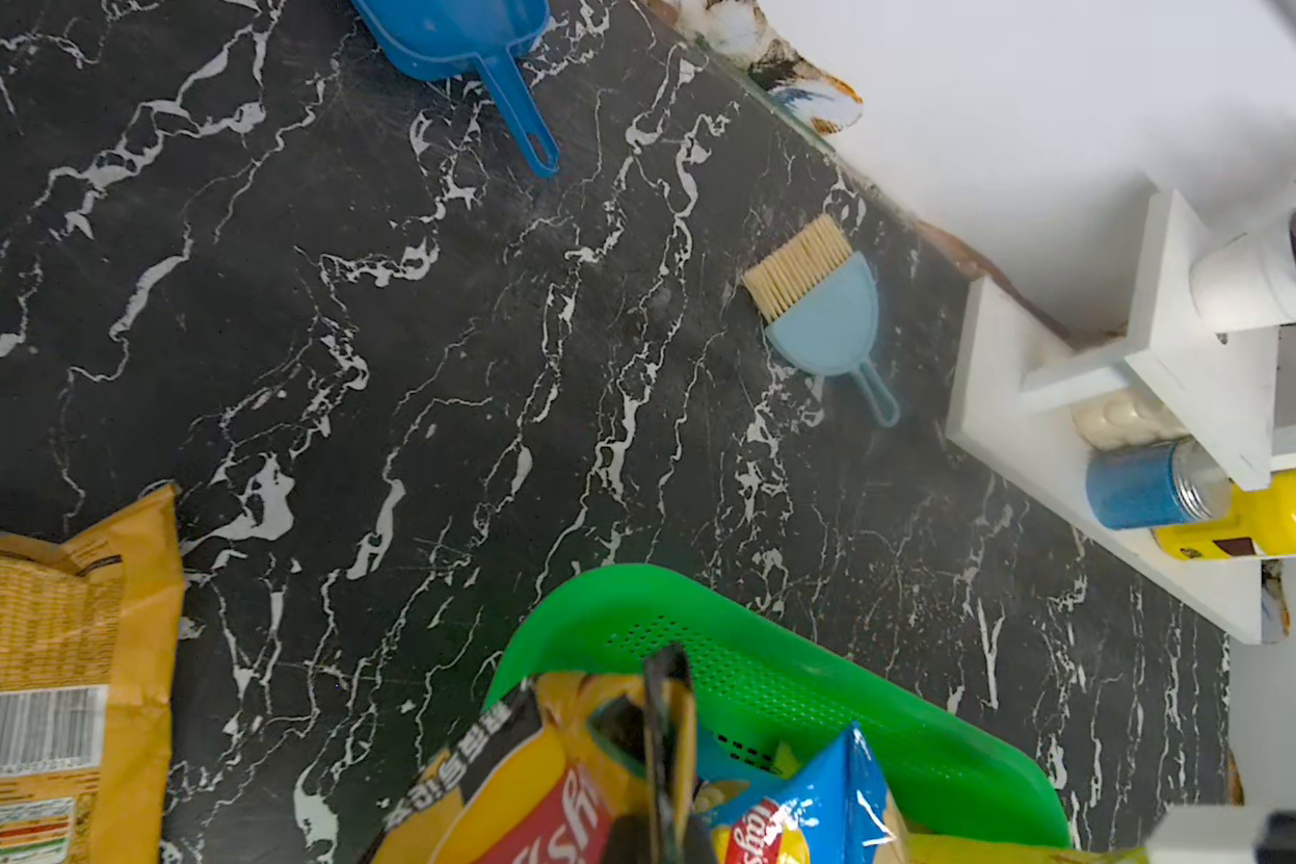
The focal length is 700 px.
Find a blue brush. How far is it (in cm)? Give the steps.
Location: (813, 288)
Opposite edges: (778, 248), (899, 407)
Span in the image = sqrt((899 - 778)^2 + (407 - 248)^2) = 200 px
True span ≈ 15.3 cm
Depth = focal length * true span / span in the image = 700 * 15.3 / 200 = 53.5 cm
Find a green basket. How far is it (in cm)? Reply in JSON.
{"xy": [778, 691], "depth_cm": 37.2}
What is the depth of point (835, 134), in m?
0.594
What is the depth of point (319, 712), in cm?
33.3
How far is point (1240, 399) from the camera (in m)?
0.486
